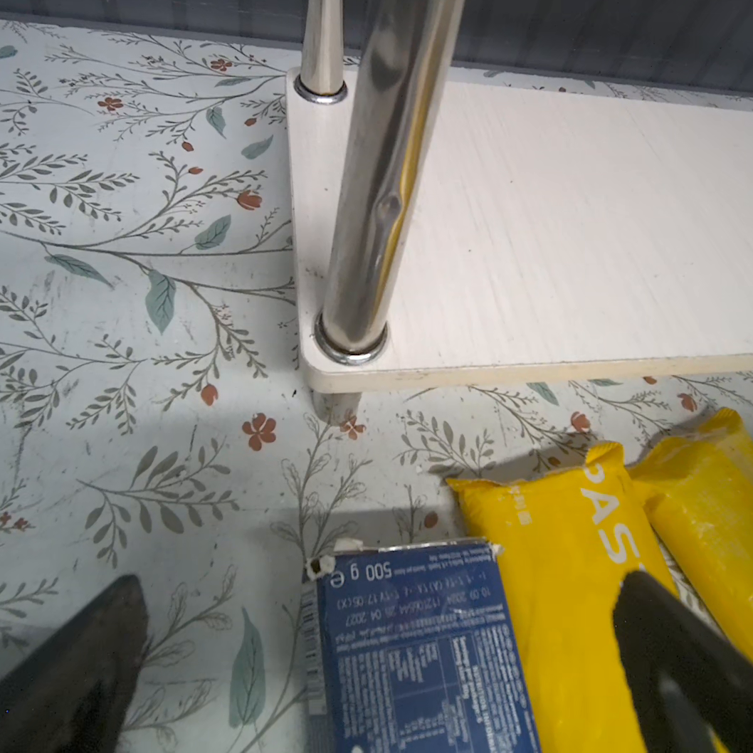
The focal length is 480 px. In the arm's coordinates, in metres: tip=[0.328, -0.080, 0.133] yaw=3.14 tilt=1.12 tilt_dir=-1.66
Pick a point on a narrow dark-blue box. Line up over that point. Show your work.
Narrow dark-blue box: pixel (415, 683)
Going straight down, the gripper lands at: (337, 644)
Error right in the image ≈ 0.027 m
Error up in the image ≈ -0.010 m
Image right, in the arm's axes = (cos(yaw), sin(yaw)) = (cos(3.14), sin(3.14)) = (-1.000, 0.002)
Image up, in the arm's axes = (-sin(yaw), cos(yaw)) = (-0.002, -1.000)
Move = error right · image right + error up · image up = 0.027 · (-1.000, 0.002) + (-0.010) · (-0.002, -1.000) = (-0.027, 0.010) m
New position = tip + move = (0.328, -0.080) + (-0.027, 0.010) = (0.301, -0.070) m
Distance to move = √((-0.027)² + 0.010²) = 0.029 m
Lined up before moving (within 0.02 m)? 0.029 ≥ 0.02, so no
